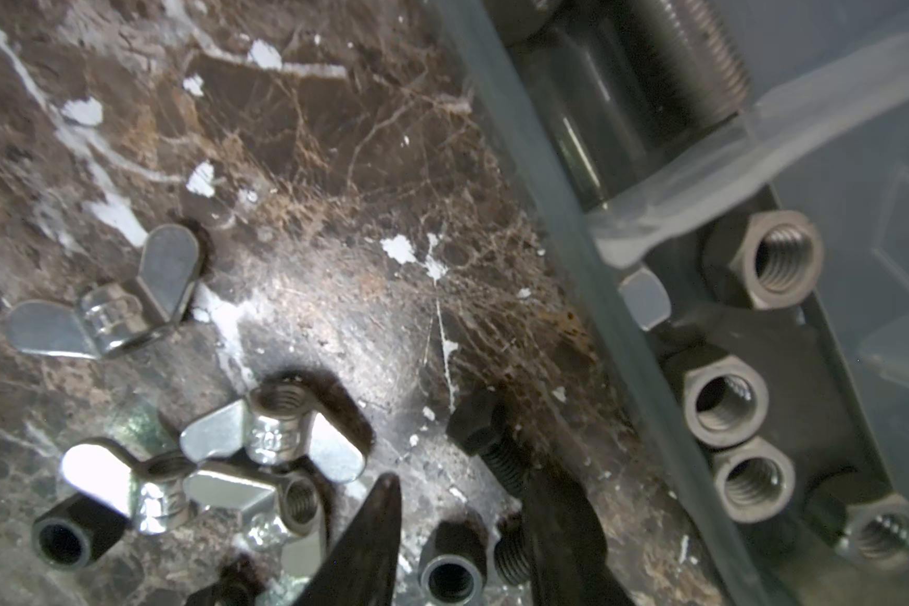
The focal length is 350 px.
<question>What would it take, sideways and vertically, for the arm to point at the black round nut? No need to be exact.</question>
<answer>0 inches to the left; 2 inches down</answer>
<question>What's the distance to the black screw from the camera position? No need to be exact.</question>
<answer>4 inches</answer>
